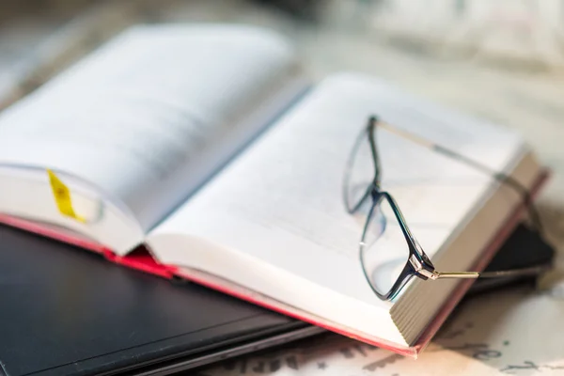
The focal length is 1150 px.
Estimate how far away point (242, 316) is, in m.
0.668
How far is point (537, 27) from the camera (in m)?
0.915
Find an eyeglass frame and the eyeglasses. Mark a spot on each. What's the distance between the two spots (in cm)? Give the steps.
Eyeglass frame: pixel (415, 249), depth ≈ 63.2 cm
Eyeglasses: pixel (390, 224), depth ≈ 67.9 cm
Gap in the image plane ≈ 1.5 cm
Depth gap = 67.9 - 63.2 = 4.7 cm
Total distance = sqrt(gap in the image plane^2 + depth gap^2) = sqrt(1.5^2 + 4.7^2) = 4.9 cm
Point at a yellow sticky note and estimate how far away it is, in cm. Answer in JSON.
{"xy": [62, 196], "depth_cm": 70.4}
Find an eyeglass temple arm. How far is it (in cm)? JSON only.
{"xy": [472, 164], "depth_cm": 73.6}
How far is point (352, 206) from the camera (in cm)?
69.6
